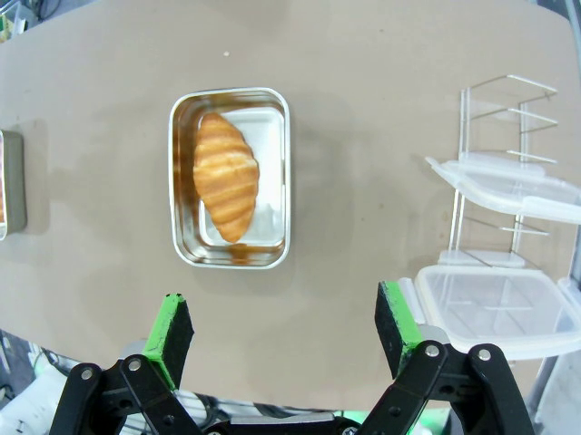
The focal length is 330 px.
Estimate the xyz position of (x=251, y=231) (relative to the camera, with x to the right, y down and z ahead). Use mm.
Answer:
(-47, 9, 389)

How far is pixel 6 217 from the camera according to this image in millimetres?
376

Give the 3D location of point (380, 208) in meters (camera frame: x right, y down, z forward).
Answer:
(0.103, -0.017, 0.370)

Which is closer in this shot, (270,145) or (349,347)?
(270,145)

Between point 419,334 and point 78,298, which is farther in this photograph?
point 78,298

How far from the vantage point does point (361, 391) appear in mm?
413

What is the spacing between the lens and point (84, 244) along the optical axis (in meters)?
0.422

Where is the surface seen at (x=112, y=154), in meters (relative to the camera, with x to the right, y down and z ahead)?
(-0.242, -0.093, 0.394)

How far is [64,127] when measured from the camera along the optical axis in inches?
15.58

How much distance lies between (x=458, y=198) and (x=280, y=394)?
0.354 metres

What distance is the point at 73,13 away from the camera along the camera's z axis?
1.194 feet

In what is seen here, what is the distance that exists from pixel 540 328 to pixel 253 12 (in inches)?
18.45

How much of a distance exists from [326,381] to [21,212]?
21.42 inches

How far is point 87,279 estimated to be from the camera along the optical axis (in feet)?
1.416

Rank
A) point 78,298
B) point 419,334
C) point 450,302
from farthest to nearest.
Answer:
point 78,298 > point 450,302 > point 419,334

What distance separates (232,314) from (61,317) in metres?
0.324

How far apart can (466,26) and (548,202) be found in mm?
264

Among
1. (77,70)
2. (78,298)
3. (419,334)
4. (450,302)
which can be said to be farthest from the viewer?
(78,298)

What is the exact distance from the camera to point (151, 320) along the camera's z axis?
42.9 cm

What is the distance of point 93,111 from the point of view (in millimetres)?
387

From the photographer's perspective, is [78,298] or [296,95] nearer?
[296,95]

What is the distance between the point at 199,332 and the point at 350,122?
33.3cm

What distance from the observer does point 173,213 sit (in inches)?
13.27
